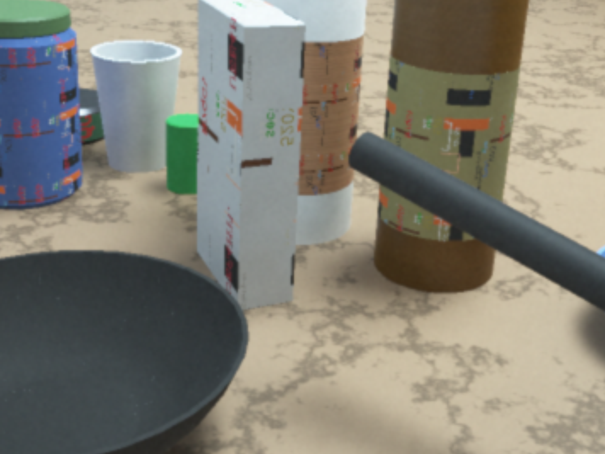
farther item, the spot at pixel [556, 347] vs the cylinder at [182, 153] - the cylinder at [182, 153]
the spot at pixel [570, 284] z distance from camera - 391 mm
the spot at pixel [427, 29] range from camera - 534 mm
